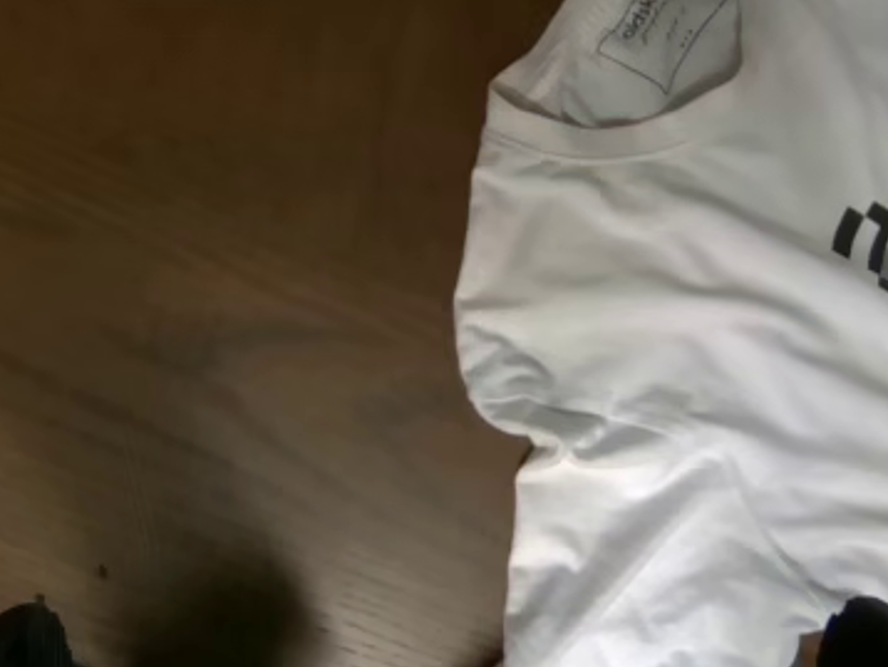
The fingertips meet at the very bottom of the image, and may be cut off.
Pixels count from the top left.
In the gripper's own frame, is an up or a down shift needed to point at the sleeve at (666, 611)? Down
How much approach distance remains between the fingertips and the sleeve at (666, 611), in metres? 0.207 metres
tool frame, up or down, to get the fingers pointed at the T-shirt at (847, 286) Down
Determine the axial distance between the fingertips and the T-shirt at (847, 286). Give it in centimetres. 26.3 centimetres
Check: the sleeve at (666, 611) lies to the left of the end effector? No
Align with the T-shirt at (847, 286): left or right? Right
